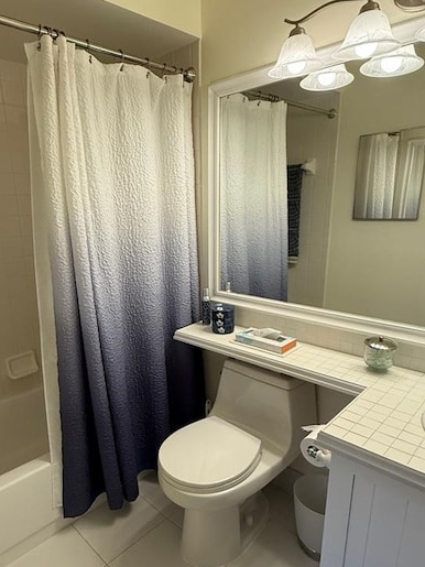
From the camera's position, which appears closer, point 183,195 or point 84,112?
point 84,112

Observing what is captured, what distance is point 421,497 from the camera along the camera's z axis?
95 centimetres

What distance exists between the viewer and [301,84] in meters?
1.54

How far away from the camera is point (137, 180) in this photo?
63.9 inches

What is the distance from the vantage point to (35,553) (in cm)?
145

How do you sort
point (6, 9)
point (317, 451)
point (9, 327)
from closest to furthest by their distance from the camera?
point (317, 451), point (6, 9), point (9, 327)

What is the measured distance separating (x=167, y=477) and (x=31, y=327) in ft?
4.23

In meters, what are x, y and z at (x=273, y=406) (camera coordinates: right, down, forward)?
(0.24, 0.50, 1.55)

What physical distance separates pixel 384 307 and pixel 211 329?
0.70 m

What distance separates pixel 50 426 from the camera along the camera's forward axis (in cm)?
148

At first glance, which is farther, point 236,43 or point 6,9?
point 236,43

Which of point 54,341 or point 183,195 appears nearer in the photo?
point 54,341

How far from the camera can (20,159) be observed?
2030 mm

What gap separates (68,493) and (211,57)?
198 centimetres

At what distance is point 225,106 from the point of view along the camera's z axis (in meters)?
1.81

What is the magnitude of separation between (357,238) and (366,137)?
37 cm

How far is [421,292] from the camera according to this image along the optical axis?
148cm

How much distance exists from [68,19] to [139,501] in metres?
2.12

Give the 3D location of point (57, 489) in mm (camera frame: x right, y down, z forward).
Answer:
(-668, 889, 1515)

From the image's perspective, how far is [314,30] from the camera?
1469 mm

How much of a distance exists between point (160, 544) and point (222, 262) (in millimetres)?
1301

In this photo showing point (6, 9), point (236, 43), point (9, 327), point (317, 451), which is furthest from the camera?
point (9, 327)

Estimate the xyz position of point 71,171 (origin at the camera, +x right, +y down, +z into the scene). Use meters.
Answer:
(-0.51, -0.40, 1.36)
